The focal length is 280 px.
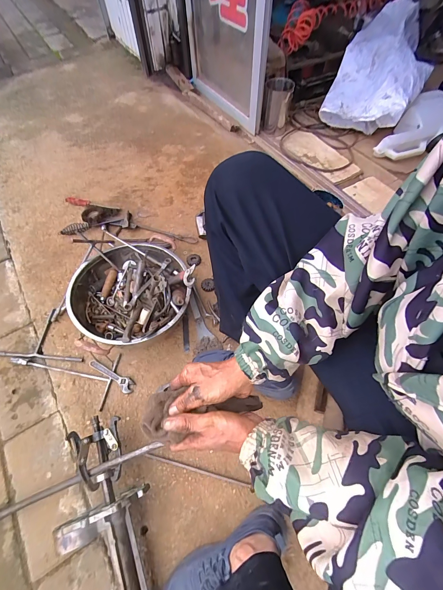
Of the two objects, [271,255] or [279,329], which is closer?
[279,329]

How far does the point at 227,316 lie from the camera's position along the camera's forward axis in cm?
62.4

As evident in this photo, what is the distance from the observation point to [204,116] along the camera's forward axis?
1644 millimetres

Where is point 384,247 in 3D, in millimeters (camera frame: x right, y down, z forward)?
(173, -50, 295)

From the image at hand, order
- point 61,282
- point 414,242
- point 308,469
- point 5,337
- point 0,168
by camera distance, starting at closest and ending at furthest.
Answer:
point 414,242, point 308,469, point 5,337, point 61,282, point 0,168

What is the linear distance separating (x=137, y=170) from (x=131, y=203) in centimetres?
26.9

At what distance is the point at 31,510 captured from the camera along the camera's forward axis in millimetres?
637

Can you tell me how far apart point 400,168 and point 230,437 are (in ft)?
4.64

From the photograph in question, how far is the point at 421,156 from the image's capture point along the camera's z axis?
49.61 inches

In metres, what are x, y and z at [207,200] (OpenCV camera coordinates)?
(-0.021, -0.145, 0.425)

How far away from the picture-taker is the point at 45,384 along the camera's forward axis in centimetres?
77.7

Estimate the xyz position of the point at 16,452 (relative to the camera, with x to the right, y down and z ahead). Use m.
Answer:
(-0.510, 0.394, 0.694)

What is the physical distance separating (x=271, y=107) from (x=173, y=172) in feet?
2.02

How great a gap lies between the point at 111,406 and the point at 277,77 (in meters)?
1.60

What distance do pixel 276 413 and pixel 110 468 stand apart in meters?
0.40

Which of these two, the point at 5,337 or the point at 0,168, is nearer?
the point at 5,337

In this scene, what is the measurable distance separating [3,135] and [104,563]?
222.1 centimetres

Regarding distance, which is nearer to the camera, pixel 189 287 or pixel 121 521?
pixel 121 521

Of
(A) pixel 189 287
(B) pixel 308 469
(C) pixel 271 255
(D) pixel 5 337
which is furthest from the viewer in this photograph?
(D) pixel 5 337

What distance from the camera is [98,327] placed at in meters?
0.78

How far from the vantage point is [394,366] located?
0.824 ft

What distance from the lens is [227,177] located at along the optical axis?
0.40 m

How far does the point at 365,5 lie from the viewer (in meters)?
1.42
